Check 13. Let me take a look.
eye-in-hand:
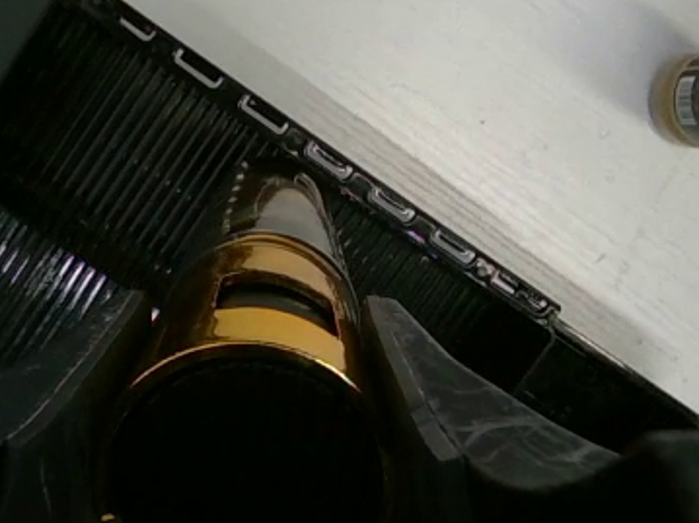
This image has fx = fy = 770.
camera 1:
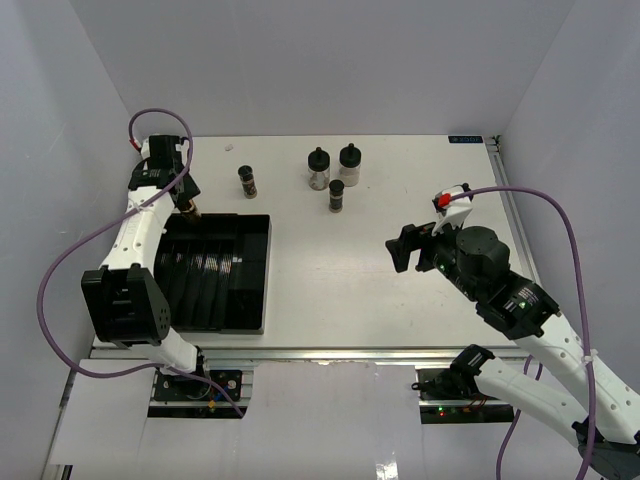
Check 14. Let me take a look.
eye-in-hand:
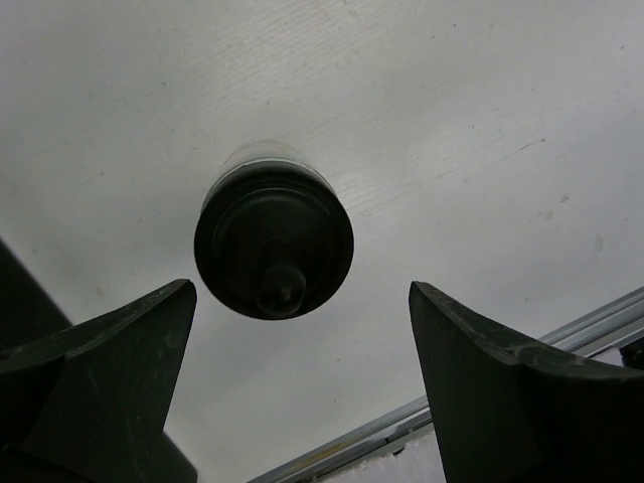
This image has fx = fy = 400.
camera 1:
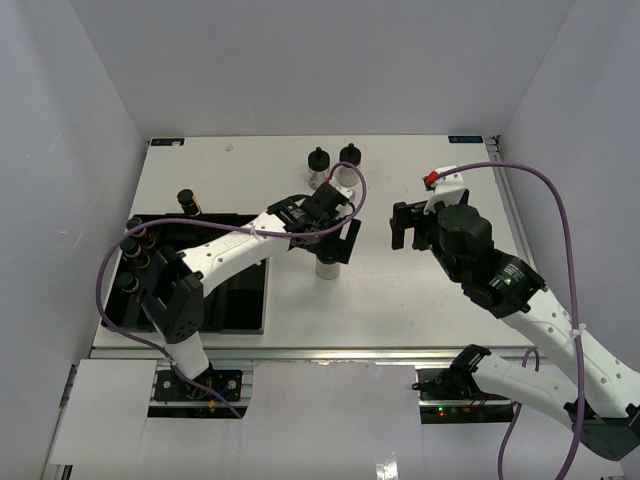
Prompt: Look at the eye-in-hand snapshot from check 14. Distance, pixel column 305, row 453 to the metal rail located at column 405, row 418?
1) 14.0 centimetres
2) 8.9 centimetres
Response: 2) 8.9 centimetres

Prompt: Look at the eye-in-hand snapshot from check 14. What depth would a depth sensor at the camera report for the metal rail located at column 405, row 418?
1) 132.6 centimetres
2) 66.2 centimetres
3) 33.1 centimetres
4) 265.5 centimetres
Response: 3) 33.1 centimetres

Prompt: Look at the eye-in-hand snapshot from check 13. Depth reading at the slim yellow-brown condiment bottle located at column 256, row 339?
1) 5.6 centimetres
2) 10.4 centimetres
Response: 2) 10.4 centimetres

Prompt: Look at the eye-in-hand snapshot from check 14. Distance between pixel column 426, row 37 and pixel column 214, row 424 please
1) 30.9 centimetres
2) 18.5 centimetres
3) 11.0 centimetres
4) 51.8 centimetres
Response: 1) 30.9 centimetres

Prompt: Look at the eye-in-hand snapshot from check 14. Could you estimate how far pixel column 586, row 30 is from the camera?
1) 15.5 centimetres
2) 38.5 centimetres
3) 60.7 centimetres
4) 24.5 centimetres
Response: 4) 24.5 centimetres

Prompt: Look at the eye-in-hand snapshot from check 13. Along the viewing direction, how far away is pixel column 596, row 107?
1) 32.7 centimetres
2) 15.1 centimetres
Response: 1) 32.7 centimetres

